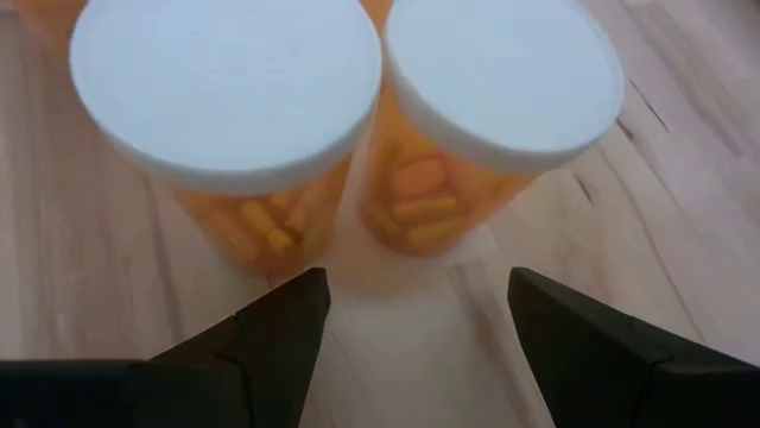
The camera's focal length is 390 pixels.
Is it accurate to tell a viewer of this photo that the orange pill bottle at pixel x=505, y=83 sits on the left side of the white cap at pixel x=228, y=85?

No.

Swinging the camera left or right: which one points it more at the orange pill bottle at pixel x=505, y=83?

Right.

